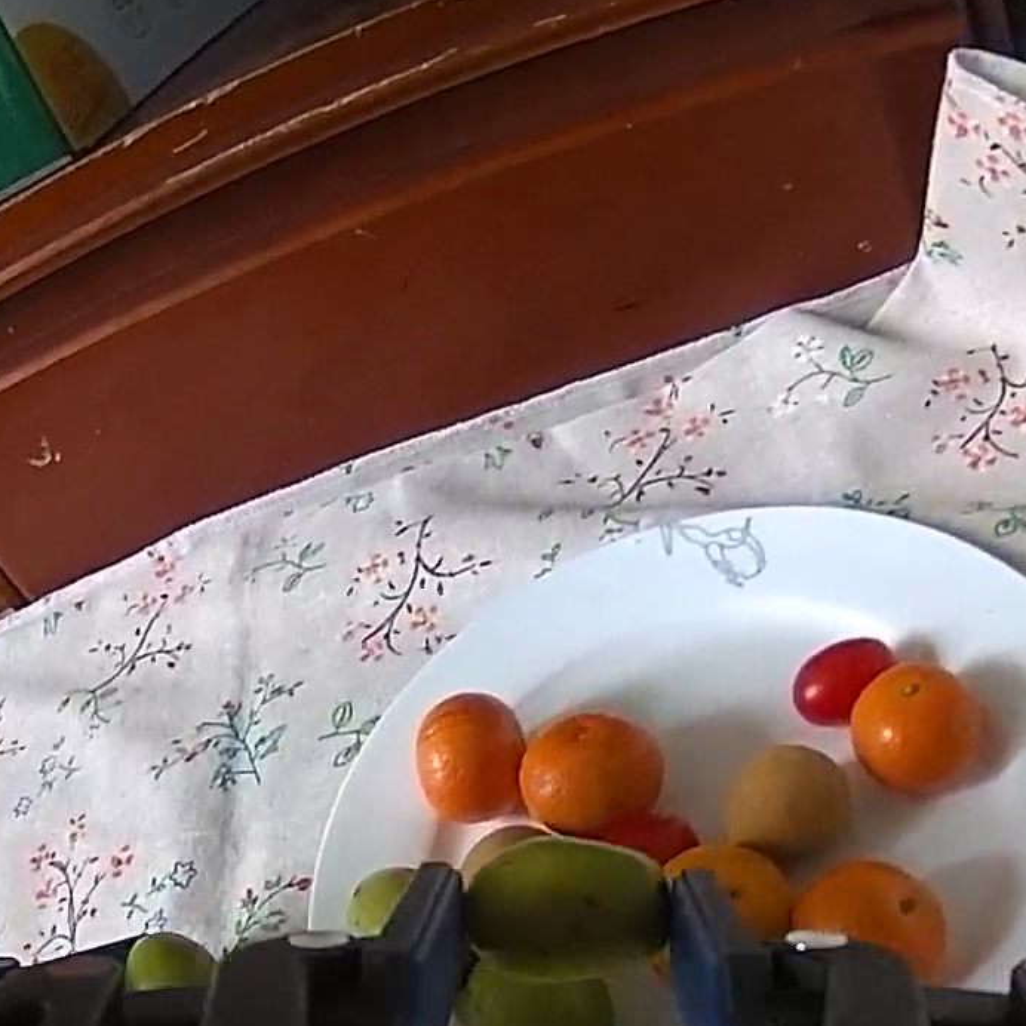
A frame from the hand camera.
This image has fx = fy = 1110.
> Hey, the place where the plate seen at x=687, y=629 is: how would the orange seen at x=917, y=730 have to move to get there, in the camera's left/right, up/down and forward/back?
44 mm left, 23 mm up, 70 mm forward
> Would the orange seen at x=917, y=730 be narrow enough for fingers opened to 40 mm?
yes
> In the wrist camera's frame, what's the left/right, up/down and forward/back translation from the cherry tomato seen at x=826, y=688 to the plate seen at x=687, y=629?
29 mm left, 14 mm up, 45 mm forward
